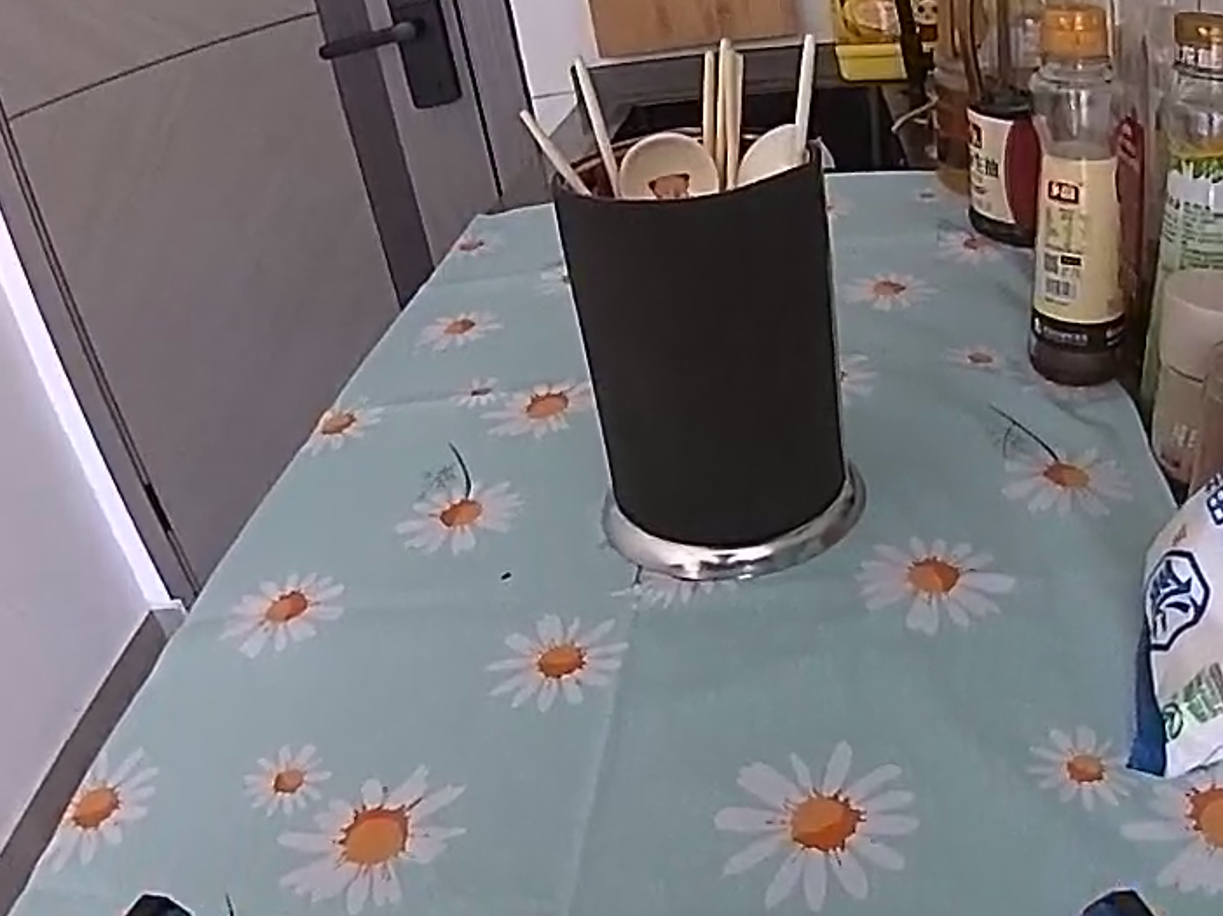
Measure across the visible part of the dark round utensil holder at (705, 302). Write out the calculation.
Physical size ≈ 9.9 cm
Opposite edges: (595, 391), (836, 361)
Size in the image = √((836 − 595)² + (391 − 361)²) = 243 px
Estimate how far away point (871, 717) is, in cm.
37.7
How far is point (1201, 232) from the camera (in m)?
0.419
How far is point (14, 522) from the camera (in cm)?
164.6
